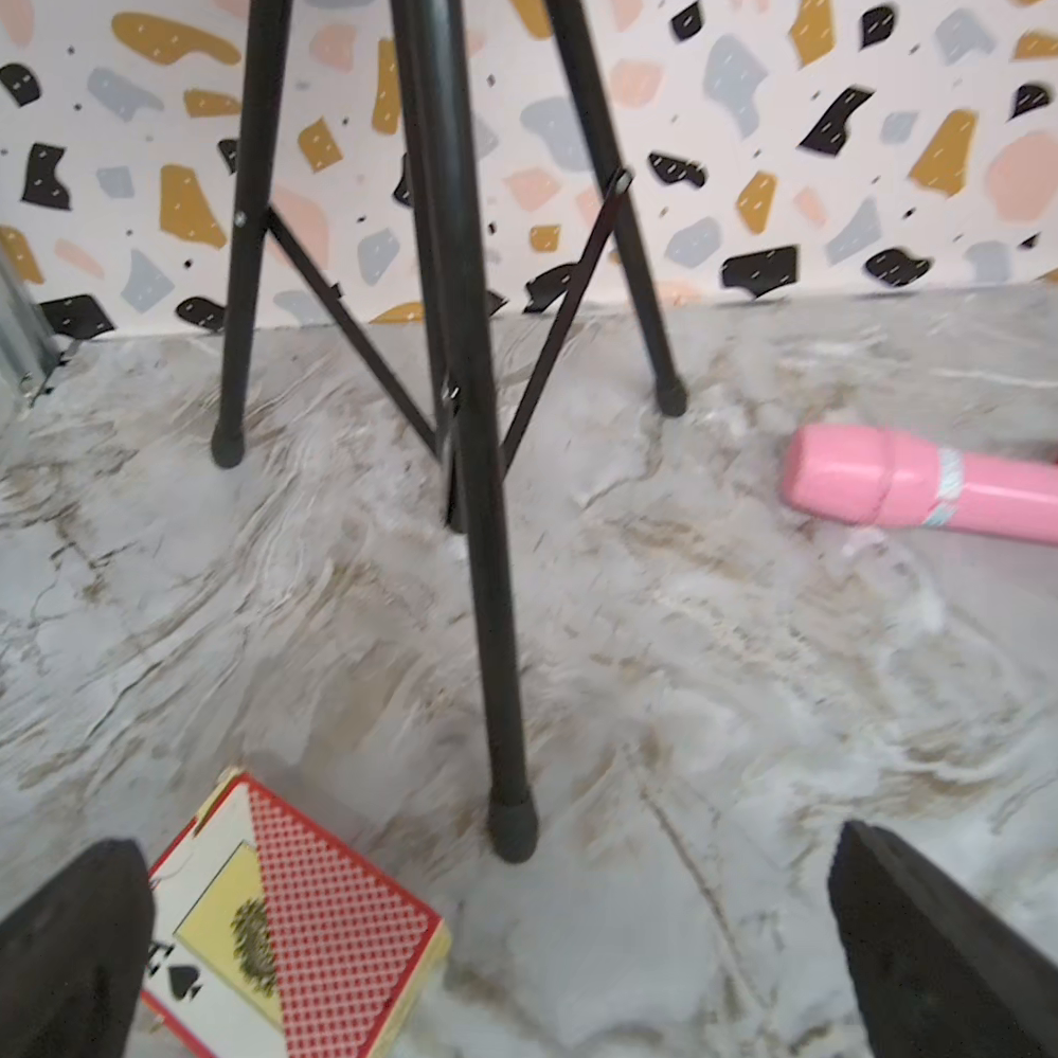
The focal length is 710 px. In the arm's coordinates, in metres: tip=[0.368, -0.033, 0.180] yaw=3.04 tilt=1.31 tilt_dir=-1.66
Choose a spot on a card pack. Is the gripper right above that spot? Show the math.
Card pack: at (302, 937)
Where the gripper would land: below the picture
Error right in the picture ≈ -0.064 m
Error up in the picture ≈ 0.037 m
Picture right, in the arm's axes = (cos(yaw), sin(yaw)) = (cos(3.04), sin(3.04)) = (-0.995, 0.101)
Picture up, in the arm's axes = (-sin(yaw), cos(yaw)) = (-0.101, -0.995)
Move = error right · picture right + error up · picture up = -0.064 · (-0.995, 0.101) + 0.037 · (-0.101, -0.995) = (0.060, -0.043) m
New position = tip + move = (0.368, -0.033) + (0.060, -0.043) = (0.428, -0.076) m
Length of the move = √(0.060² + (-0.043)²) = 0.074 m
Lined up (within 0.02 m)? 0.074 ≥ 0.02, so no
